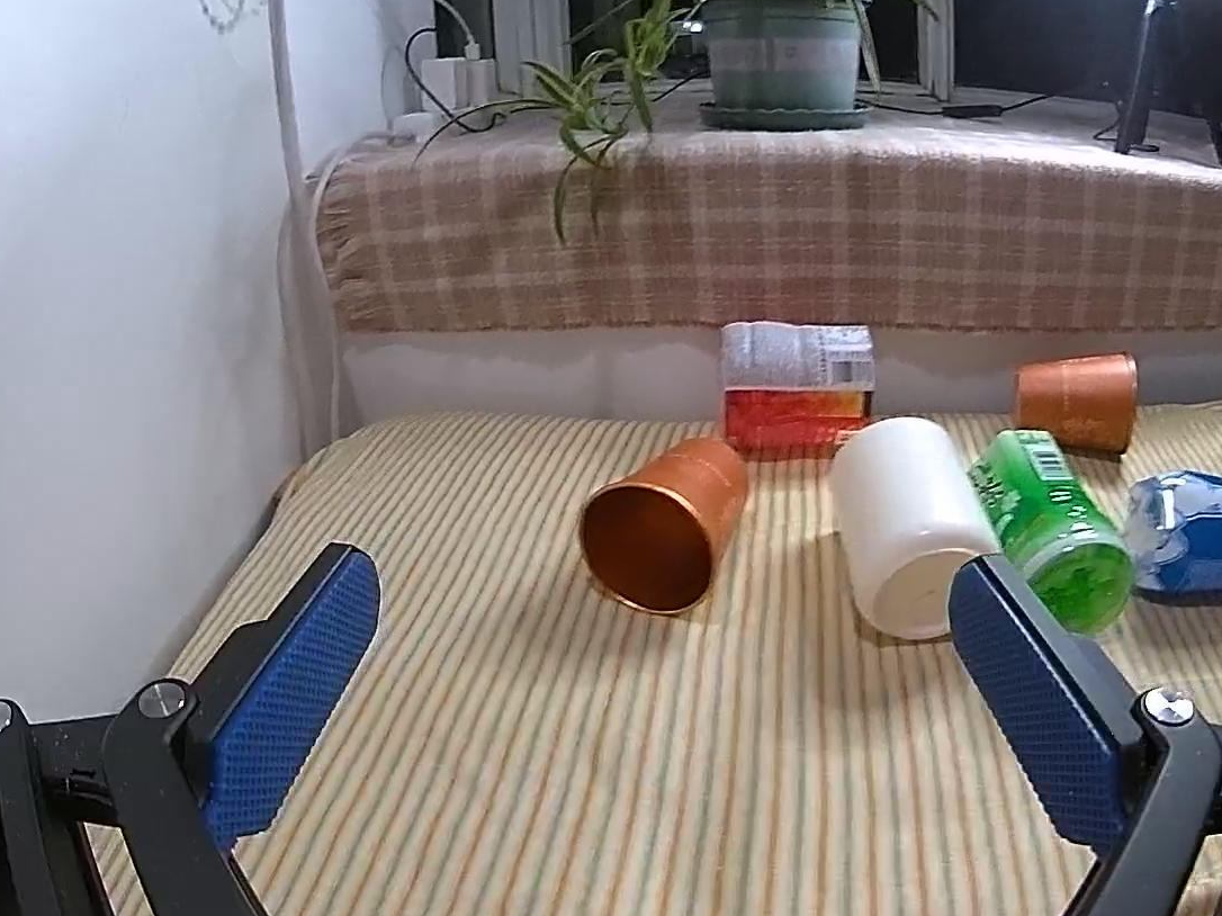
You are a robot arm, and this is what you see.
Planning a pinch grasp: is the copper cup at [657, 529] narrower than the 8.6 inches finger gap?
=> yes
Looking at this photo, what's the depth of the copper cup at [657, 529], in inches? Roughly is fine. Digits only.
=> 14
Find the distance between the white cup at [901, 493] and the camera. Report lengths in inches. Roughly is fine. Digits only.
=> 12
